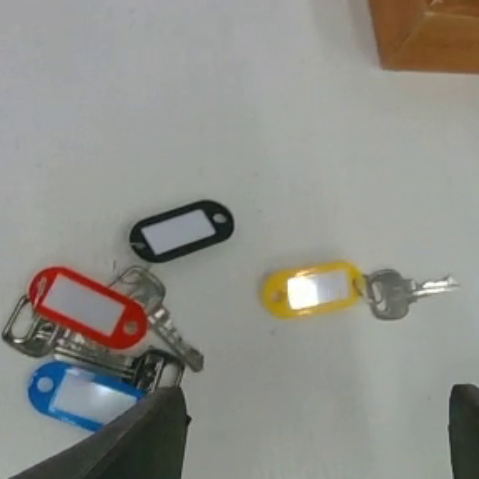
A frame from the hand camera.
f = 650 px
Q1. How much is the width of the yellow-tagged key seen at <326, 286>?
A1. 2.1 centimetres

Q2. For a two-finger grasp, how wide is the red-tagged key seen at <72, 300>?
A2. 2.1 centimetres

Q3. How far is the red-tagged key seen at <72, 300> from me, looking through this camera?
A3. 26.3 centimetres

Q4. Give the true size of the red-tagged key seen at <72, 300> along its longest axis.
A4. 4.9 centimetres

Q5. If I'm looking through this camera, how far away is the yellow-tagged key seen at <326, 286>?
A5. 30.2 centimetres

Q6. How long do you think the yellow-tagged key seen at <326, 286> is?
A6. 4.9 centimetres

